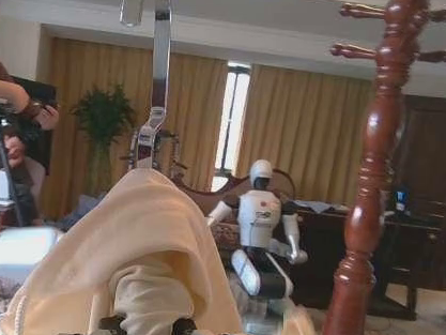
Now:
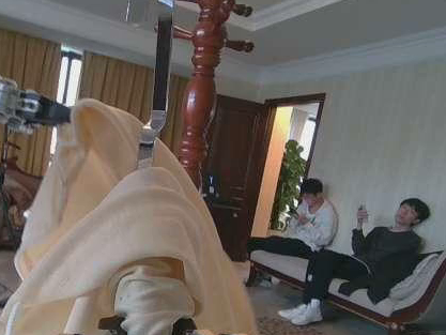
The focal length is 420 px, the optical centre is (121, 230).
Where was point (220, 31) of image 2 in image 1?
[410, 46]
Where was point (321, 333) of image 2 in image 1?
out of view
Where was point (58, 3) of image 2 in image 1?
[226, 22]
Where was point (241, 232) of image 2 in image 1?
[440, 256]
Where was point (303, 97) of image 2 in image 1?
out of view
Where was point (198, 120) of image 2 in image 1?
[381, 145]
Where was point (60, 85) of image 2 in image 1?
[226, 99]
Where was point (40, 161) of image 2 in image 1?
[205, 176]
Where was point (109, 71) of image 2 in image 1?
[279, 81]
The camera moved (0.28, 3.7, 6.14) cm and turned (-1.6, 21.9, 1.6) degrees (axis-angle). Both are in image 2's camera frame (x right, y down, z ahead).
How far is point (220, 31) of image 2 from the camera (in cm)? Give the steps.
Match in image 1: (410, 46)
Lens distortion: small
With the camera's turn undone = (410, 46) rotated by (1.6, -21.9, -1.6) degrees = (213, 57)
Parallax in y = 57 - 31 = 26 px
Pixels from centre = 57 - 230 = -173 px
Depth = (focal length * move down - pixels from centre * move ahead) / parallax = (420 * 3.7 - (-173) * 6.14) / 26 = (1554 - (-1062.22)) / 26 = 2616.22 / 26 = 100.6 cm
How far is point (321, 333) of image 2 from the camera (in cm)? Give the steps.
Match in image 1: out of view, so can't triangulate
Depth by eye ~ 309.3 cm
